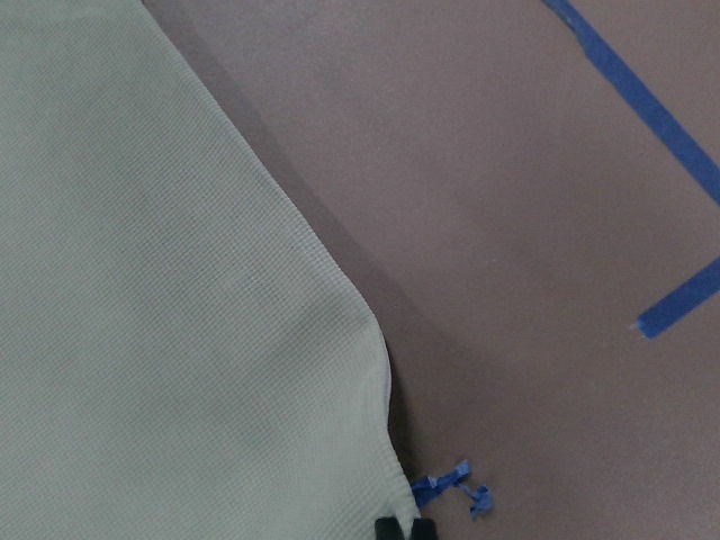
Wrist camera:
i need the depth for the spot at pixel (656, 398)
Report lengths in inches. Somewhere near 7.8in.
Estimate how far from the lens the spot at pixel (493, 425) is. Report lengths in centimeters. Around 20.5cm.
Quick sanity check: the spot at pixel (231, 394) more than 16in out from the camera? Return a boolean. false
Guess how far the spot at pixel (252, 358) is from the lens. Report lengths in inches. The depth is 8.6in.
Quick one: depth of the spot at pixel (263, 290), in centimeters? The spot at pixel (263, 290) sits about 22.2cm away.
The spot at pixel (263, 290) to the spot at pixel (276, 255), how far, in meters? About 0.016m.
